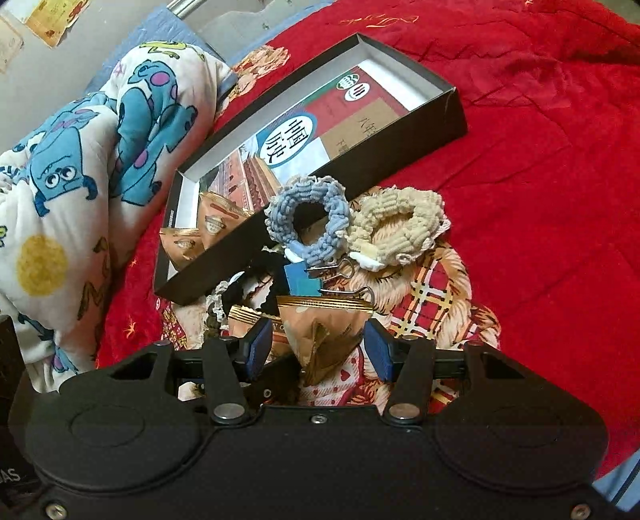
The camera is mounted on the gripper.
Q1. At what distance from the camera does the spot at pixel (411, 294) appear? Roughly is fine.
A1. 16 cm

Q2. At what distance from the camera does the spot at pixel (550, 106) appear? Roughly is fine.
A2. 15 cm

Q3. At what distance from the camera does the spot at pixel (202, 89) appear? Roughly is fine.
A3. 46 cm

Q4. At what distance from the camera does the spot at pixel (337, 111) appear? Roughly is fine.
A4. 29 cm

